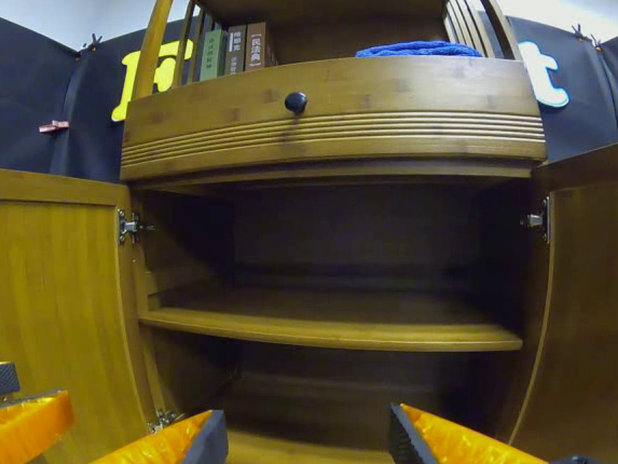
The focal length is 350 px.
Question: Compared to pixel x=590, y=273, how much farther from the lens is pixel x=536, y=41, in meters? Round it. Answer in JSON.
Answer: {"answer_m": 0.58}

Question: How much more distant than pixel x=551, y=67 is pixel x=125, y=44, in meters? Round it. Answer in JSON.
Answer: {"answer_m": 0.13}

Question: is pixel x=146, y=37 further away than 0.3 m from cam
Answer in JSON.
Answer: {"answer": true}

Question: I'm wondering how far pixel x=551, y=67 is from pixel x=146, y=37. [meters] Round it. Answer in JSON.
Answer: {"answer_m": 1.14}

Question: Along the viewing direction, how far away is pixel x=70, y=160, in meters? Round it. Answer in JSON.
Answer: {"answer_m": 0.91}

Question: Find the depth of pixel x=63, y=146. [meters] Round it. Answer in JSON.
Answer: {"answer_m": 0.89}

